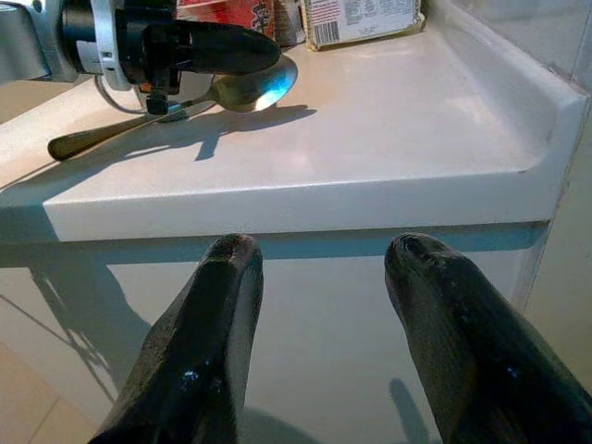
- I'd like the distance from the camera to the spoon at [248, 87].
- Roughly 11 inches
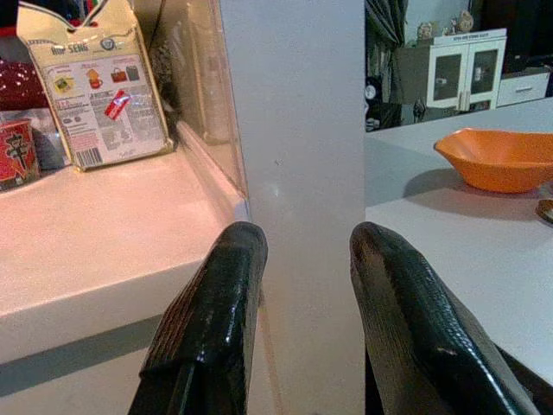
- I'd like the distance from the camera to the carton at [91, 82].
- Roughly 19 inches
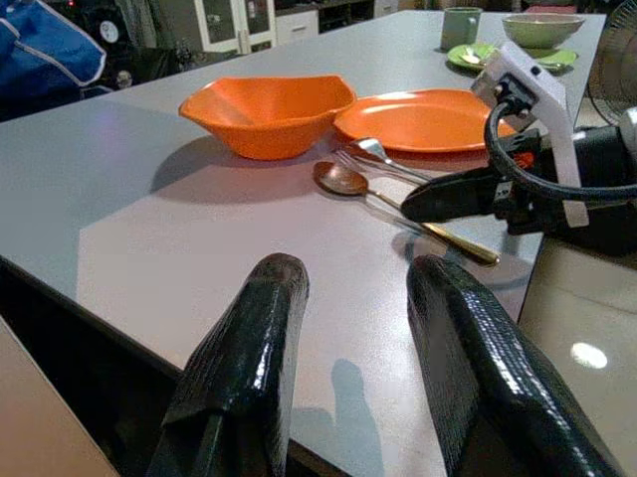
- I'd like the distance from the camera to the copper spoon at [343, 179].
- Roughly 15 inches
